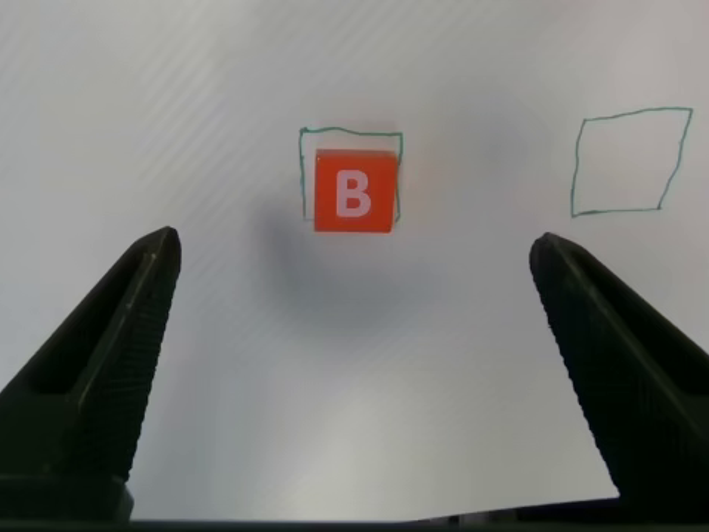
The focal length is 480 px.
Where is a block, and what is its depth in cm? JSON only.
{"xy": [355, 172], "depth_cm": 17.5}
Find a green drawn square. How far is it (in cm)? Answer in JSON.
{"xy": [653, 110], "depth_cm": 18.2}
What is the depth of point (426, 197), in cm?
19.4
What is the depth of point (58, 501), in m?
0.060
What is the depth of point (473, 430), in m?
0.240
